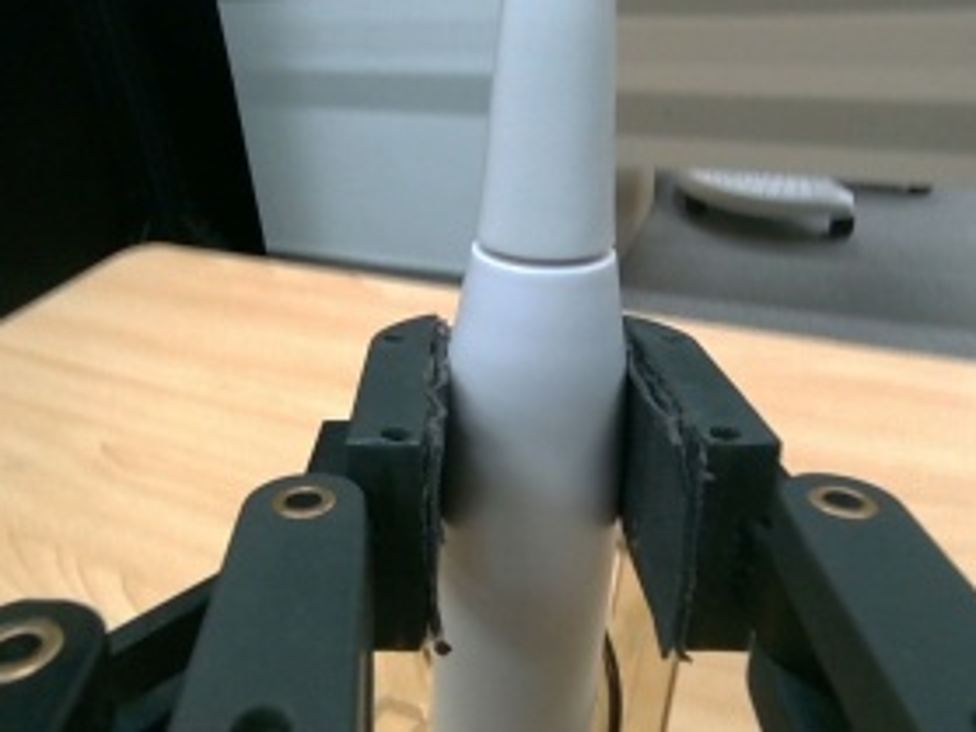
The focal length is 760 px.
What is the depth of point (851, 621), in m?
0.055
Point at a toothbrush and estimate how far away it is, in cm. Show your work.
Location: (536, 341)
Edges: (456, 329), (621, 337)
Apparent size = sqrt((621 - 456)**2 + (337 - 329)**2) = 165 px
Physical size ~ 2.0 cm
Distance from the camera = focal length * physical size / apparent size = 760 * 2.0 / 165 = 9.2 cm
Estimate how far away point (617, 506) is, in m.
0.101
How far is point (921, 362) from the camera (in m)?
0.346
